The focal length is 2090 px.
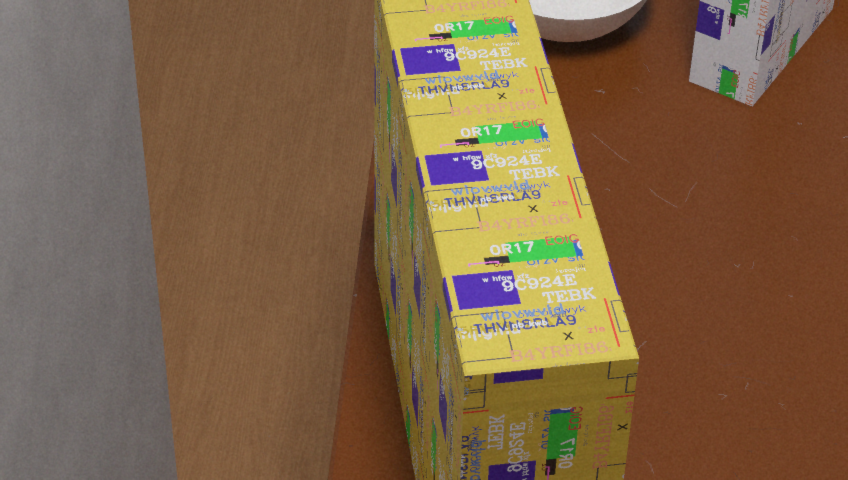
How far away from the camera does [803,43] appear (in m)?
1.025

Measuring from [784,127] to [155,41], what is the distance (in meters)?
1.501

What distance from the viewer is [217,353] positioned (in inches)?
80.45

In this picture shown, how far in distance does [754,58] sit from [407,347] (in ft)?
0.862

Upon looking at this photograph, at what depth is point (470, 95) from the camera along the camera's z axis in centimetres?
74.6

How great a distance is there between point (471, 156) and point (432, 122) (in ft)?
0.073

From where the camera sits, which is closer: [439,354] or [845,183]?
[439,354]

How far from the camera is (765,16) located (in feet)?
3.131

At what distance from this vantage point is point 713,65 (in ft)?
3.246

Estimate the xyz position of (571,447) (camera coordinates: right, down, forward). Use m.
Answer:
(0.048, 0.068, 0.681)

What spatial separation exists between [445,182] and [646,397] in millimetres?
188

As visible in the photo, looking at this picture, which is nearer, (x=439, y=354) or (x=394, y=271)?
(x=439, y=354)

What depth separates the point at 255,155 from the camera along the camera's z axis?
2.255 m

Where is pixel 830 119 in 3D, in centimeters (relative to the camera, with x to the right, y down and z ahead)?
(19.2, -5.7, 98.6)

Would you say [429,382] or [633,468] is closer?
[429,382]

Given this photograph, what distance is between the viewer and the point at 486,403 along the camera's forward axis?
2.165ft

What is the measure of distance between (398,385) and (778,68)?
10.80 inches

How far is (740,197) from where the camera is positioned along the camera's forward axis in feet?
3.104

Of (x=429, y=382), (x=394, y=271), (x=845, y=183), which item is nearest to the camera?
(x=429, y=382)

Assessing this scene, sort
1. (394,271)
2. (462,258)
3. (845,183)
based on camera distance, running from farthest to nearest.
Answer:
(845,183) > (394,271) > (462,258)

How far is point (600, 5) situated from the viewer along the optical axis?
104.1 centimetres

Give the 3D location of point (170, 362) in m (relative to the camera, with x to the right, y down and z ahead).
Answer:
(-0.247, 0.119, 2.034)

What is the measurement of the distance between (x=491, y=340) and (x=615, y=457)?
0.065 m
